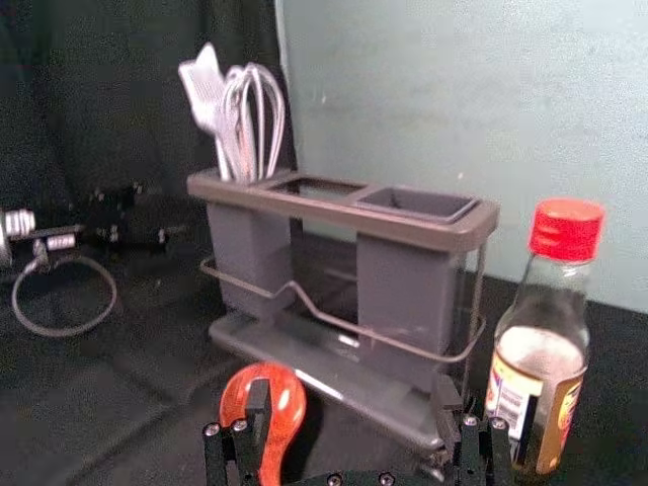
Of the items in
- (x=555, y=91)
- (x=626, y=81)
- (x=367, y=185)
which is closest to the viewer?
(x=367, y=185)

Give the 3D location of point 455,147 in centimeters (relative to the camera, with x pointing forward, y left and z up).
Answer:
(75.6, -25.1, 18.4)

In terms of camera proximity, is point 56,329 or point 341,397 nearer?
point 341,397

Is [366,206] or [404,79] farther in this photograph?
[404,79]

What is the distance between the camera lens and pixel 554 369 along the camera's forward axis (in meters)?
0.20

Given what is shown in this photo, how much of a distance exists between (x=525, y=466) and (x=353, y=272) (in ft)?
1.03

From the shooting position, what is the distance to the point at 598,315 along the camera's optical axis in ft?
1.31

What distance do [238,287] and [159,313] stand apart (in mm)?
149

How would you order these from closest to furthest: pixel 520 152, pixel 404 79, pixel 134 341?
pixel 134 341 → pixel 520 152 → pixel 404 79

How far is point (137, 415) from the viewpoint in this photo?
30.7 centimetres

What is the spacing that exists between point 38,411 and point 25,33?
2.072 feet

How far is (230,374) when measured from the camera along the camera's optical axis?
1.141 feet

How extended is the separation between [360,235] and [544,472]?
0.580ft

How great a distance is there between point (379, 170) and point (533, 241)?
0.69m

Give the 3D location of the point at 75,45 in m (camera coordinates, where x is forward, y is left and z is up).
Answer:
(0.689, 0.433, 0.347)

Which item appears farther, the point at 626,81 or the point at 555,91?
the point at 555,91

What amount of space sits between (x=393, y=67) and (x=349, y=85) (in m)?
0.11

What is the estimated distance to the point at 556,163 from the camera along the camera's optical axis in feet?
2.18

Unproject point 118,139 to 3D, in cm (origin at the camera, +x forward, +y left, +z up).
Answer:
(78.5, 40.5, 20.8)

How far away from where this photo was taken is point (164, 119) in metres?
0.83

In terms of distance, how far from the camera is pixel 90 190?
2.564 feet

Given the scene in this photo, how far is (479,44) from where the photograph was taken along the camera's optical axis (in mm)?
668

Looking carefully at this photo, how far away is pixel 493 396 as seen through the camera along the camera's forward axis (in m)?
0.24
